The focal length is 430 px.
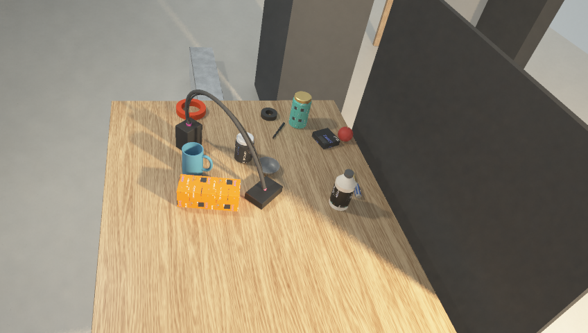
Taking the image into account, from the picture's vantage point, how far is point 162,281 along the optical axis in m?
1.152

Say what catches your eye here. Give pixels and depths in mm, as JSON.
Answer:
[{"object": "box", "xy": [326, 138], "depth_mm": 1687}, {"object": "mug", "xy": [194, 161], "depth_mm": 1398}, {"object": "jar", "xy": [300, 109], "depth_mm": 1676}]

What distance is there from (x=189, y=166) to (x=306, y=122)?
0.542m

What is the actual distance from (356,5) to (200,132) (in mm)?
1401

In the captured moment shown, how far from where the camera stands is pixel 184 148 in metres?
1.415

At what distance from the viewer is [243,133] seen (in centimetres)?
134.6

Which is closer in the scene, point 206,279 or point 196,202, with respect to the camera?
point 206,279

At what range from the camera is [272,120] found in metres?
1.756

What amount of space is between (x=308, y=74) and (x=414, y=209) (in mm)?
1358

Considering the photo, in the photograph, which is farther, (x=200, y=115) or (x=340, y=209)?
(x=200, y=115)

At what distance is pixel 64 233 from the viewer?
2.142 metres

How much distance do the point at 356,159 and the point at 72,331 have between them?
138.4 centimetres

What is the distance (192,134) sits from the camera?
148.8cm

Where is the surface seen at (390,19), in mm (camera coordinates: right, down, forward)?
(386, -586, 1714)

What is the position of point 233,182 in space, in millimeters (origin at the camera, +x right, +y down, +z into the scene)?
(-193, 52, 1362)

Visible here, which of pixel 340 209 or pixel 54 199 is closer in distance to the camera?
pixel 340 209

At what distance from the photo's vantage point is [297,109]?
167.9 centimetres

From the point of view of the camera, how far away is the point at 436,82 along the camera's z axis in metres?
1.449
